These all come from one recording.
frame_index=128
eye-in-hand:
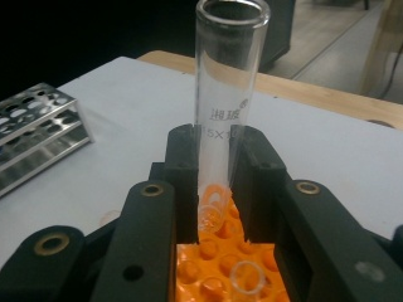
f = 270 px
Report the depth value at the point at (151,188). About 7.5 cm from the camera.
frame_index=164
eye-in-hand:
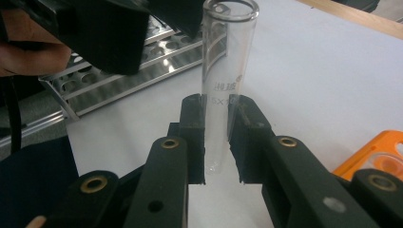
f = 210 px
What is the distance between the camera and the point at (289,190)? The camera is 5.8 cm from the point at (289,190).
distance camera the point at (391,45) It's about 32.3 cm away.
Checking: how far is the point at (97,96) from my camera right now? Close to 26.9 cm.
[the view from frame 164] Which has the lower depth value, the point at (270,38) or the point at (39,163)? The point at (39,163) is closest.
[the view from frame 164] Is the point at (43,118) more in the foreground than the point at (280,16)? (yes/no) no
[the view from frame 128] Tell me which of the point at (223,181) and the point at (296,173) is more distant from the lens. My answer is the point at (296,173).
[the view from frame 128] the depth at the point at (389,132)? Depth: 36.5 cm.
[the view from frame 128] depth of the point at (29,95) Depth: 38.3 cm.
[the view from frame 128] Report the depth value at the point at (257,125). That's 40.2 cm.
